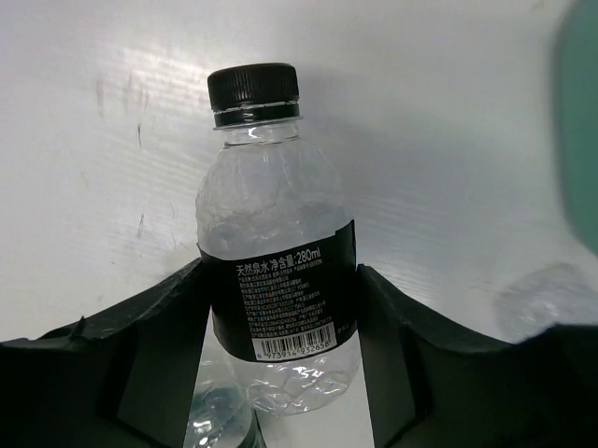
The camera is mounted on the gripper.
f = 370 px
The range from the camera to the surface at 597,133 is 8.1 in.
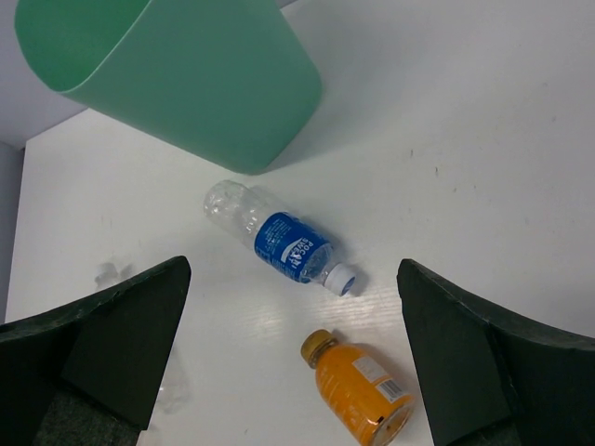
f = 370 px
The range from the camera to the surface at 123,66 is 10.9 in.
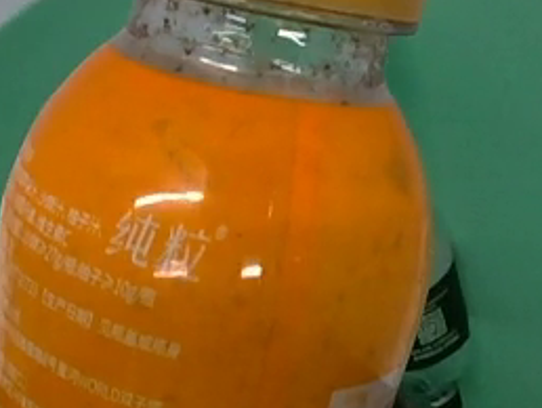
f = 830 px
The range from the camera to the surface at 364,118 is 4.2 in.
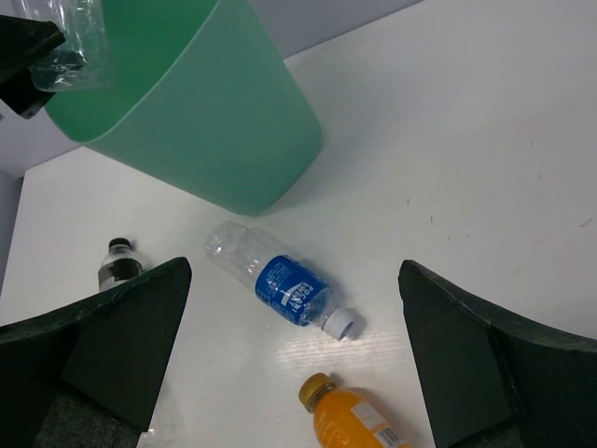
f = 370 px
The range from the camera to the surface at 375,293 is 16.7 in.
